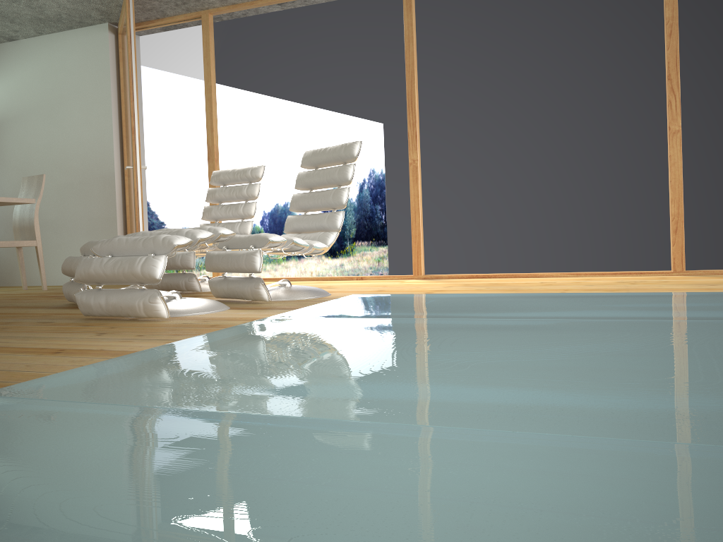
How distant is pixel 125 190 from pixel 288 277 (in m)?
1.86

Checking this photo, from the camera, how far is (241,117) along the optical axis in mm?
5550

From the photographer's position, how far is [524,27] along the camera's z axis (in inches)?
185

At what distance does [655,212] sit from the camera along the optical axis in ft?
14.5

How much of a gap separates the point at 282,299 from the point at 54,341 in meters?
1.47

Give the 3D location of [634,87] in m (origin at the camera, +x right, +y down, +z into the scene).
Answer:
(1.94, -1.17, 4.45)

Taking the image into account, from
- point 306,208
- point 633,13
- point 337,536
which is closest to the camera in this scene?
point 337,536

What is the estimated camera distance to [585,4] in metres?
4.54

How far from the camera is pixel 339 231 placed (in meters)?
3.87

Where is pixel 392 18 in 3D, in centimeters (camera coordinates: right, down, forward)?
(25, -188, 505)

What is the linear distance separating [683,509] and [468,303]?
93.6 inches

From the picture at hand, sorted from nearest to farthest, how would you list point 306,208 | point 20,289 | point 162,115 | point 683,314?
point 683,314
point 306,208
point 20,289
point 162,115

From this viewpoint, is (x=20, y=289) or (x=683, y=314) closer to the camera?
(x=683, y=314)

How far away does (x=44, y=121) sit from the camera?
6137mm

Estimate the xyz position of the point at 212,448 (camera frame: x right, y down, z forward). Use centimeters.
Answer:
(-24, 32, 103)

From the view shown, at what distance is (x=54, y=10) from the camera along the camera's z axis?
18.0ft

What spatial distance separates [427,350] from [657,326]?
868 millimetres

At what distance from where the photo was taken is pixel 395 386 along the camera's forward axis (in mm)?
1417

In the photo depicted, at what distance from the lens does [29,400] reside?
1.42 metres

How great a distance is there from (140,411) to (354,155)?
9.40 ft

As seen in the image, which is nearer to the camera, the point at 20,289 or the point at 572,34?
the point at 572,34

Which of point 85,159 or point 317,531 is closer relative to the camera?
point 317,531

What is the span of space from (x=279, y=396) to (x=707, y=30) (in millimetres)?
4280
